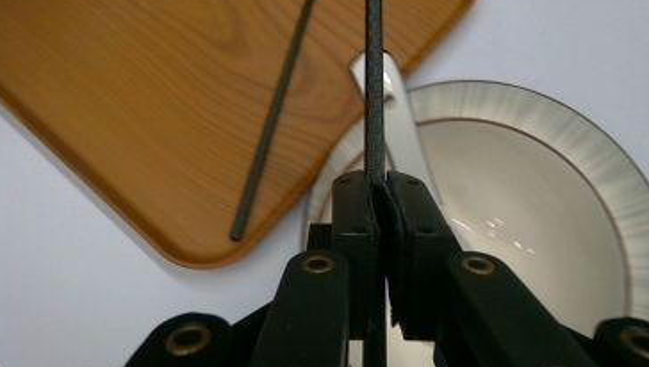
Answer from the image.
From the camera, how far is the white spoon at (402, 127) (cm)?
14.7 cm
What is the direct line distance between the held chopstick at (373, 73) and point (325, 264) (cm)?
5.9 cm
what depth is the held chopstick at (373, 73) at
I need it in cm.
10.8 cm
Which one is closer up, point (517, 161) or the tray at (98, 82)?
point (517, 161)
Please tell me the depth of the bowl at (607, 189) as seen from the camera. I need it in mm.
195 mm
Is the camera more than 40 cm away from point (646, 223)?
no
